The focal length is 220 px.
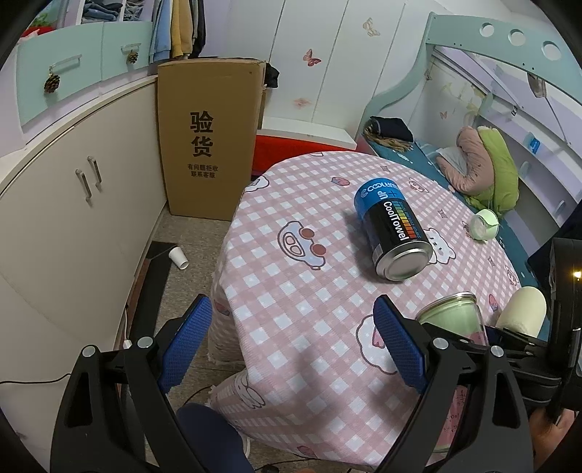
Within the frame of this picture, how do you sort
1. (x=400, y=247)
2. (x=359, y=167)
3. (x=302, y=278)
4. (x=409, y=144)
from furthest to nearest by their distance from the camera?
(x=409, y=144) > (x=359, y=167) > (x=302, y=278) > (x=400, y=247)

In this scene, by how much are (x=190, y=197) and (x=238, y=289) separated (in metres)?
1.059

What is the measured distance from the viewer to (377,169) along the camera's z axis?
42.7cm

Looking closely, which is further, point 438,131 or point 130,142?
point 438,131

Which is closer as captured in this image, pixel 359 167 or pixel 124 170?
pixel 359 167

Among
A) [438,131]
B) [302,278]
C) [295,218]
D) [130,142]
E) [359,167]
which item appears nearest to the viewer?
[302,278]

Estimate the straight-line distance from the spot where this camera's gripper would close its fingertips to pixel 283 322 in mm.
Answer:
62

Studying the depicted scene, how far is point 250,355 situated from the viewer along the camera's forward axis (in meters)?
0.154

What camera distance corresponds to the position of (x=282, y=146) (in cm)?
127.5

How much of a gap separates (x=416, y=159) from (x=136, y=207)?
1.771 m

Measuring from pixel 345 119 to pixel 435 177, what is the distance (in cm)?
80.6

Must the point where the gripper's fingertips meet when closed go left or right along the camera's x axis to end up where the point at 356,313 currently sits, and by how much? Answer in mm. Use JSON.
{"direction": "right", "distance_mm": 62}

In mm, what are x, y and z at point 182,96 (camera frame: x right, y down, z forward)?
(-445, -578, 714)

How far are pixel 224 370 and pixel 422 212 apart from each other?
799 millimetres

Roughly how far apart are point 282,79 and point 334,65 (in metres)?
0.389

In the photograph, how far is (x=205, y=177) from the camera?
1020mm

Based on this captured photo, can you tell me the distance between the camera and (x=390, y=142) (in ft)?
4.498

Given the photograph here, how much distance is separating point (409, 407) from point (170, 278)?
40.10 inches

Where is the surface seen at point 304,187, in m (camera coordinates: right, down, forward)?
(0.020, -0.073, 0.325)

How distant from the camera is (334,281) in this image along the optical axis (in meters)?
0.220

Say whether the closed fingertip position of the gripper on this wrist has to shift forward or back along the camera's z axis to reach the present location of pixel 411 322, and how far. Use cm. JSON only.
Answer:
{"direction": "back", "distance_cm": 4.7}

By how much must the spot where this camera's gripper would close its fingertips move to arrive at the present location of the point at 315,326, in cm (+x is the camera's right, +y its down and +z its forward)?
(2.1, 4.2, 5.1)

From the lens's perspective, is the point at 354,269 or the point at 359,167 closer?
the point at 354,269

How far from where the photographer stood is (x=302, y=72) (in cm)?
125.2

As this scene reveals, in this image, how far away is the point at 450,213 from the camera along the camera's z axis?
0.381 meters

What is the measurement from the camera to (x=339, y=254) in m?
0.247

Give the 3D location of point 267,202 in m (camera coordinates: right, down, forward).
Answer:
(-0.030, -0.044, 0.285)
